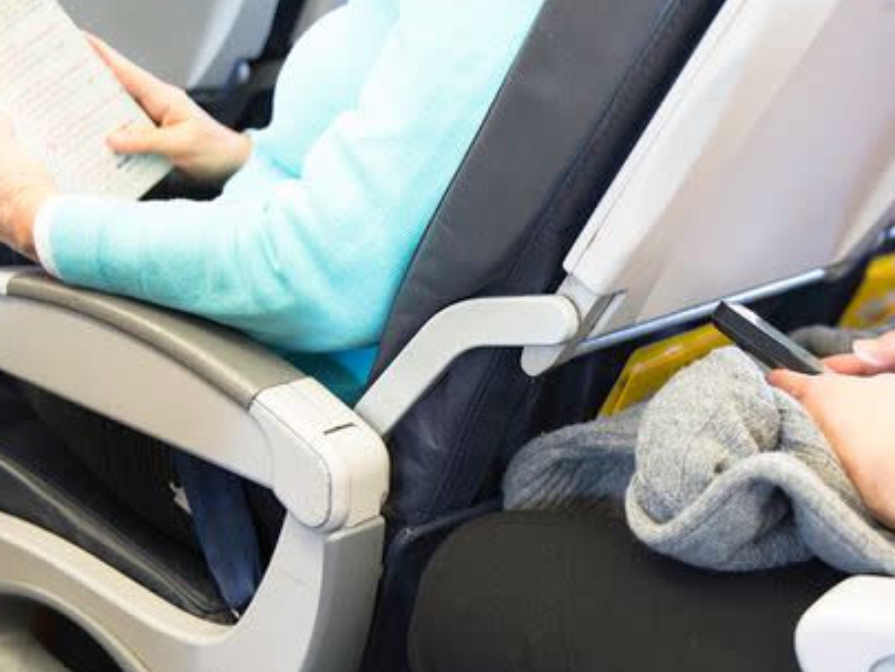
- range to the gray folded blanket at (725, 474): 1.5 meters
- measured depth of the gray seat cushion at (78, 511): 1.9 meters
